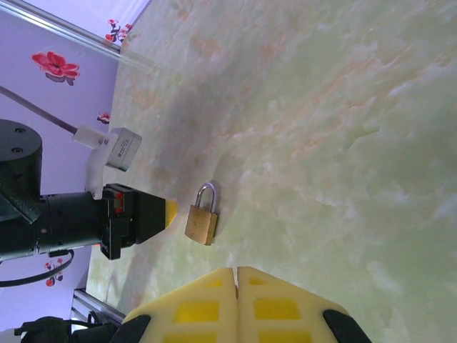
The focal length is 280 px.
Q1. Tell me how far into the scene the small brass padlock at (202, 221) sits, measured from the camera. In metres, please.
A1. 0.334 m

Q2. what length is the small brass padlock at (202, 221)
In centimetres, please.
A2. 7.5 cm

